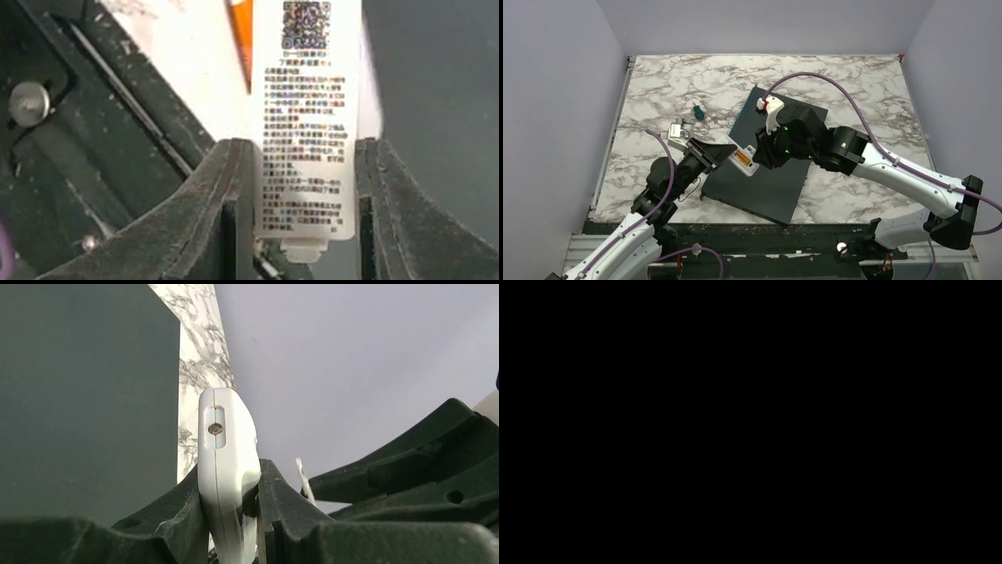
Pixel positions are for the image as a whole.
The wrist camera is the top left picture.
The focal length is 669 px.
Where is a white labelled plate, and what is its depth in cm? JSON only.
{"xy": [308, 89], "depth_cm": 14.6}
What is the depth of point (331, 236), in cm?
14.7
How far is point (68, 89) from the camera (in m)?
0.436
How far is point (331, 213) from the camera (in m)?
0.146
